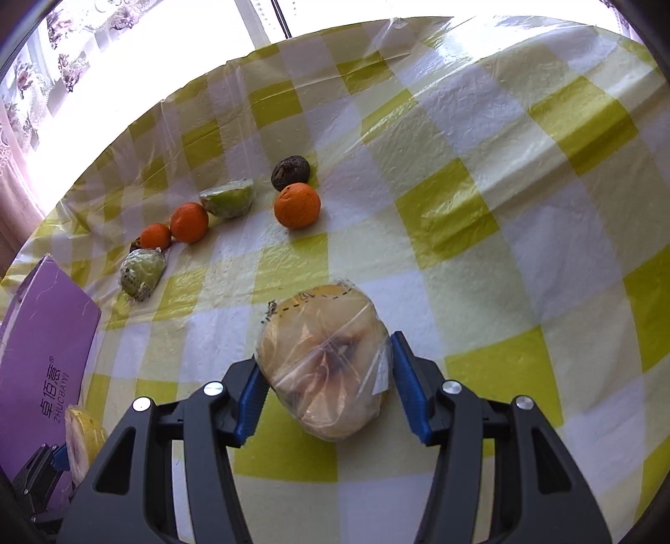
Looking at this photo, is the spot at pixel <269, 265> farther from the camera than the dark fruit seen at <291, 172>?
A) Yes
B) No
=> B
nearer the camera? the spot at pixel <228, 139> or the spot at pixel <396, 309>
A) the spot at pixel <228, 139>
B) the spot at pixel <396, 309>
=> B
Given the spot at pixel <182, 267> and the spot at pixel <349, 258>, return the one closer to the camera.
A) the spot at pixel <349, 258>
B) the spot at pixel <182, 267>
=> A
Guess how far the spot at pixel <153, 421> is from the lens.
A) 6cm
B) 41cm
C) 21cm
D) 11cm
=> A
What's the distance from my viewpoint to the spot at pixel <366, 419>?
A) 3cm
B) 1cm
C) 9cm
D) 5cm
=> C
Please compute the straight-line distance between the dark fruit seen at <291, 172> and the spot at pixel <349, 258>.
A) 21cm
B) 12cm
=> B
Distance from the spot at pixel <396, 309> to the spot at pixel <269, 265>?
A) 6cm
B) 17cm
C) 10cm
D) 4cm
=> C
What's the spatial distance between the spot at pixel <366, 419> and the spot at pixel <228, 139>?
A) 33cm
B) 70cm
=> A
